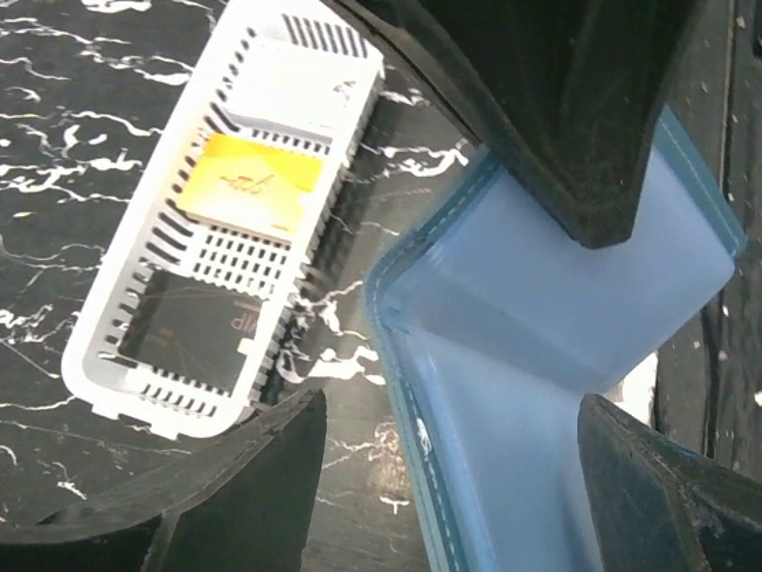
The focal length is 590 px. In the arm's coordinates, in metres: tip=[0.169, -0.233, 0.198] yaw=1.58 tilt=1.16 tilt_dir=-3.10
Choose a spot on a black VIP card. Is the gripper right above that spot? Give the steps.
Black VIP card: at (196, 320)
Going straight down, the gripper lands at: (447, 404)
Error right in the picture: about -0.158 m
Error up in the picture: about 0.076 m
Picture right, in the arm's axes = (cos(yaw), sin(yaw)) = (cos(1.58), sin(1.58)) = (-0.009, 1.000)
Picture up, in the arm's axes = (-sin(yaw), cos(yaw)) = (-1.000, -0.009)
Move = error right * picture right + error up * picture up = -0.158 * (-0.009, 1.000) + 0.076 * (-1.000, -0.009) = (-0.075, -0.159) m
New position = tip + move = (0.169, -0.233) + (-0.075, -0.159) = (0.094, -0.392) m
Length of the move = sqrt((-0.075)^2 + (-0.159)^2) = 0.176 m
Lined up (within 0.02 m)? 0.176 >= 0.02, so no
